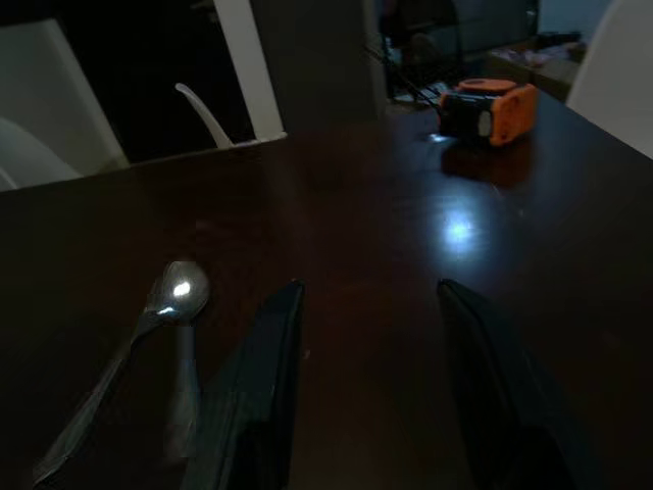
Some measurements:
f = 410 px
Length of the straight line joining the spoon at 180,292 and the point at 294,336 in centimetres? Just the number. 28.3
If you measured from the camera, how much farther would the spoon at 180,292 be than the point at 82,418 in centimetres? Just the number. 6.9
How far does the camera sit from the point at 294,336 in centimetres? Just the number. 8.8
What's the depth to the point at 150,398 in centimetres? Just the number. 27.9
